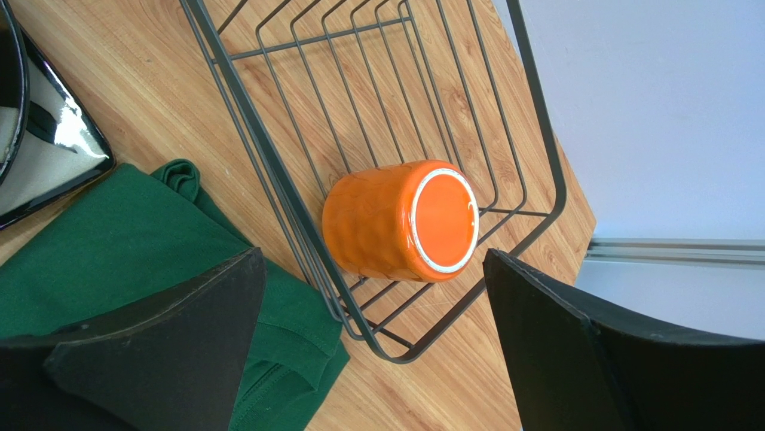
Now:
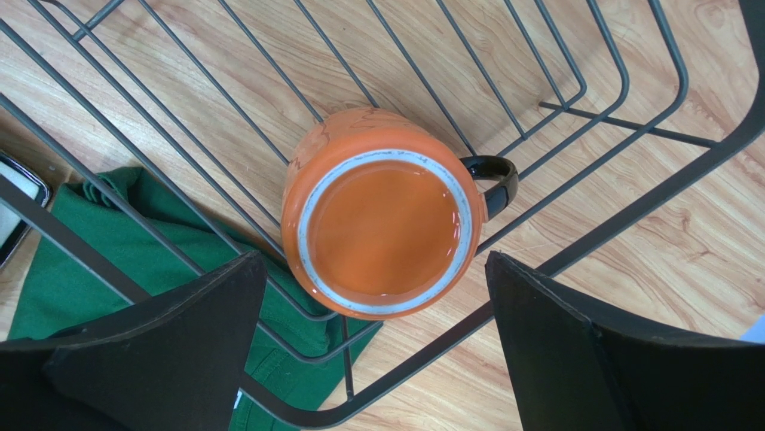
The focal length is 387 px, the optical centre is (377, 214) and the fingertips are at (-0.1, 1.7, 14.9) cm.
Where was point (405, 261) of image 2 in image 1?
[450, 241]
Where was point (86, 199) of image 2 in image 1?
[158, 179]
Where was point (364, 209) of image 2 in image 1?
[438, 203]
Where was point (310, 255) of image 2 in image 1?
[414, 222]
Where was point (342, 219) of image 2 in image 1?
[427, 205]
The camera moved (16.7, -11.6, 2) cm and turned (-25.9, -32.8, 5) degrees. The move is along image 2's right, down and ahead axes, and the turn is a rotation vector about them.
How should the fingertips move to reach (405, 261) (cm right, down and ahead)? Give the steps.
Same point in image 1: (450, 241)
Lens distortion: small
With the camera's turn undone = (450, 241) rotated by (25.9, 32.8, -5) degrees = (767, 3)
Parallax in x = 767 - 405 = 362 px
Pixels from centre = 767 - 377 = 390 px
Depth = (focal length * move right - pixels from centre * move ahead) / parallax = (387 * 16.7 - 390 * 2) / 362 = (6462.9 - 780) / 362 = 5682.9 / 362 = 15.7 cm
Right of the camera = (x - centre x) * depth / focal length = (405 - 377) * 15.7 / 387 = 1.1 cm
Down from the camera = (y - centre y) * depth / focal length = (261 - 214) * 15.7 / 387 = 1.9 cm
From the fingertips = (right, down, depth) - fingertips = (1.1, 1.9, 15.7) - (-0.1, 1.7, 14.9) = (1.2, 0.2, 0.8) cm
Is that point where the fingertips would close? yes
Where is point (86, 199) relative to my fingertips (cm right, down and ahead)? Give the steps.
Same point in image 1: (158, 179)
Lens distortion: small
With the camera's turn undone = (158, 179) rotated by (25.9, 32.8, -5) degrees = (381, 8)
Parallax in x = 381 - 86 = 295 px
Pixels from centre = 381 - 377 = 4 px
Depth = (focal length * move right - pixels from centre * move ahead) / parallax = (387 * 16.7 - 4 * 2) / 295 = (6462.9 - 8) / 295 = 6454.9 / 295 = 21.9 cm
Right of the camera: about -16.7 cm
Down from the camera: about -0.8 cm
From the fingertips = (right, down, depth) - fingertips = (-16.7, -0.8, 21.9) - (-0.1, 1.7, 14.9) = (-16.6, -2.5, 7.0) cm
Is that point where the fingertips would close? no
